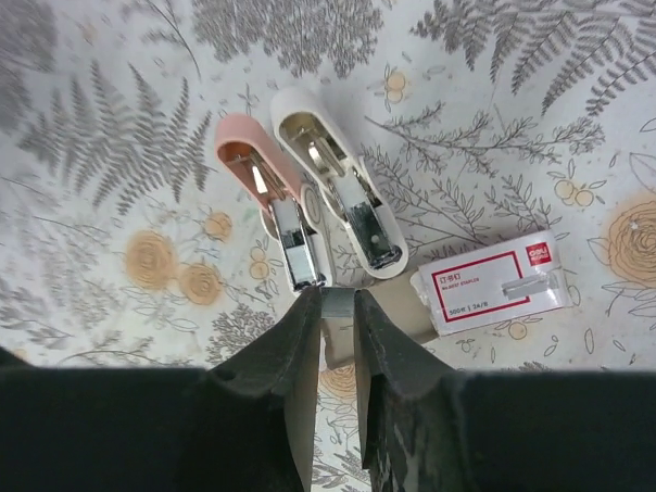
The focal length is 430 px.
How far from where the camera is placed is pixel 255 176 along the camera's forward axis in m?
0.218

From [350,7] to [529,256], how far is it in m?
0.168

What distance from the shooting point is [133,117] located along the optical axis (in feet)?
0.925

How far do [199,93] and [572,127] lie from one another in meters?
0.215

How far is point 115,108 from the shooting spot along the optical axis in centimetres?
28.5

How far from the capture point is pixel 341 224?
0.246m

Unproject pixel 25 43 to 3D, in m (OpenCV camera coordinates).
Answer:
(-0.214, -0.143, 0.304)

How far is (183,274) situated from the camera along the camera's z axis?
10.94 inches

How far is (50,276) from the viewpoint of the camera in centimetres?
31.0

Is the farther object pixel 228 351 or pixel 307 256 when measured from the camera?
pixel 228 351

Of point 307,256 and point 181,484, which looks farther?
point 307,256

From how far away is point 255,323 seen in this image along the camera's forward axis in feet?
0.870

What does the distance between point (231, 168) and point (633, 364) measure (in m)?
0.221

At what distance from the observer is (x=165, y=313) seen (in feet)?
0.930

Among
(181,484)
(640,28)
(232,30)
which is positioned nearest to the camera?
(181,484)

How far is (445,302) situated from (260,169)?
0.117 m

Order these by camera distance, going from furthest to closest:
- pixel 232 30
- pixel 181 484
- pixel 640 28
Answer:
pixel 232 30, pixel 640 28, pixel 181 484

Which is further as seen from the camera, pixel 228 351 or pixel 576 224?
pixel 228 351

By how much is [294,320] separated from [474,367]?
0.156 m

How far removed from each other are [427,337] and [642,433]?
0.206 m

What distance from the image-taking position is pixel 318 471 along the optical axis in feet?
0.850

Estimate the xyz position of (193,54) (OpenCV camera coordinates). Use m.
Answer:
(-0.084, -0.120, 0.267)

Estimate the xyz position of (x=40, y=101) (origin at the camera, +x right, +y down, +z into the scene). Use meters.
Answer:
(-0.203, -0.102, 0.303)
